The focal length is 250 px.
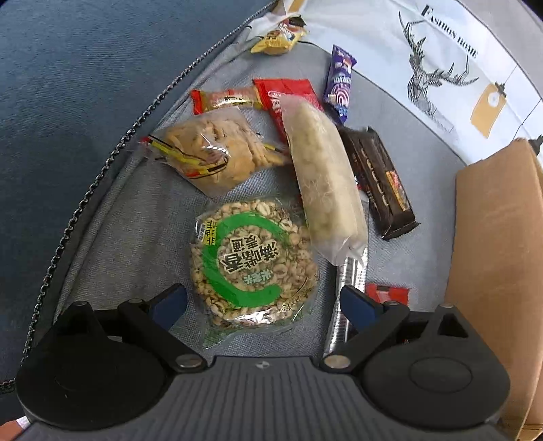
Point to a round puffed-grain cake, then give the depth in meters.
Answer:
[253, 265], 0.144 meters

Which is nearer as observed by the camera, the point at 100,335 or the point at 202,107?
the point at 100,335

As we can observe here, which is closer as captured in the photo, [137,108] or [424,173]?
[137,108]

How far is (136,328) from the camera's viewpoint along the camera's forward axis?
7.2 cm

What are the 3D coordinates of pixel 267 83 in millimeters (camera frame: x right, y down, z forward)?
(4, -145, 225)

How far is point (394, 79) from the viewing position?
1.011ft

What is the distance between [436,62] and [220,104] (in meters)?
0.40

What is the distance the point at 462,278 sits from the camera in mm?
214

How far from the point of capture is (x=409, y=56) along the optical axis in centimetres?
30.3

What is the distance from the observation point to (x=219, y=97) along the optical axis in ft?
0.66

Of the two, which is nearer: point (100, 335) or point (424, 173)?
point (100, 335)

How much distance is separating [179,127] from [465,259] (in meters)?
0.31

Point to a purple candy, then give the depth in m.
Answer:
(339,84), 0.229 m

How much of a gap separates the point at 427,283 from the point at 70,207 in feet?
1.03

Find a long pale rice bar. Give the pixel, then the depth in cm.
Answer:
(325,176), 15.6 cm

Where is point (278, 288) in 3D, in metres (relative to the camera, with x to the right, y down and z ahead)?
(0.008, 0.035, 0.141)

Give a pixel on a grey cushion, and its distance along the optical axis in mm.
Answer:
(136, 220), 160 mm

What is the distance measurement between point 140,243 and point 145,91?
0.10 meters

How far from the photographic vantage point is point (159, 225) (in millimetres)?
166

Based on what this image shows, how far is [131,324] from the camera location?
0.243ft

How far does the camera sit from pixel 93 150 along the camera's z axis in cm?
11.0

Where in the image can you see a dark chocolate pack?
(380,183)
